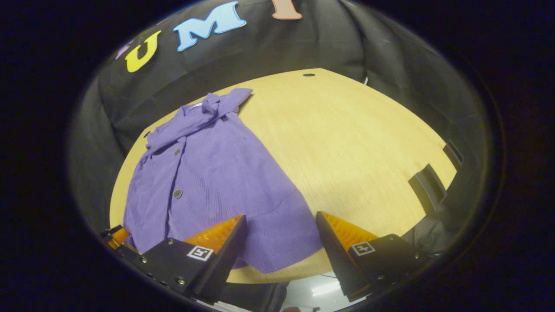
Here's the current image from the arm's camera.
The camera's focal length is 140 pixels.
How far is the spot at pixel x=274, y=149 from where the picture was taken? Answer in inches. about 8.4 in
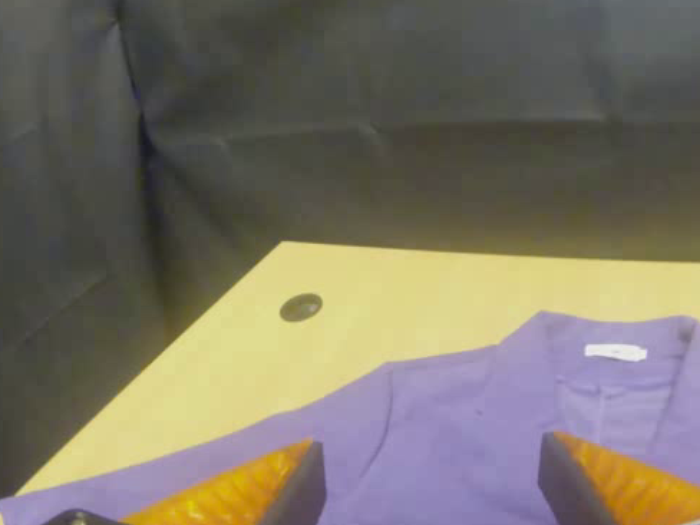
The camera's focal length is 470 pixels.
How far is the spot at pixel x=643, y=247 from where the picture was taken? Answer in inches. about 17.1 in
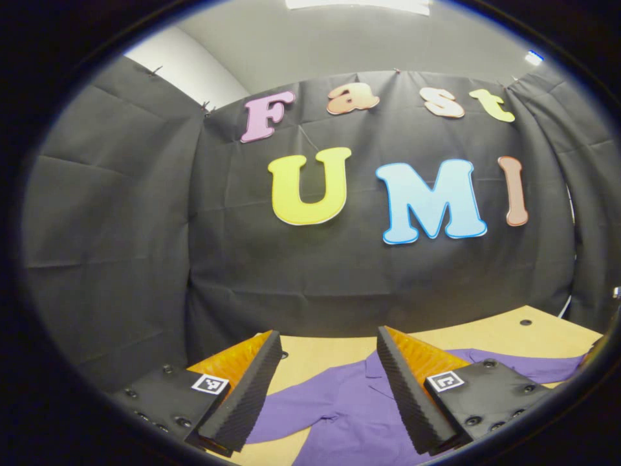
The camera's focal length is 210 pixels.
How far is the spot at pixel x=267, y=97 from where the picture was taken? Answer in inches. about 37.1 in
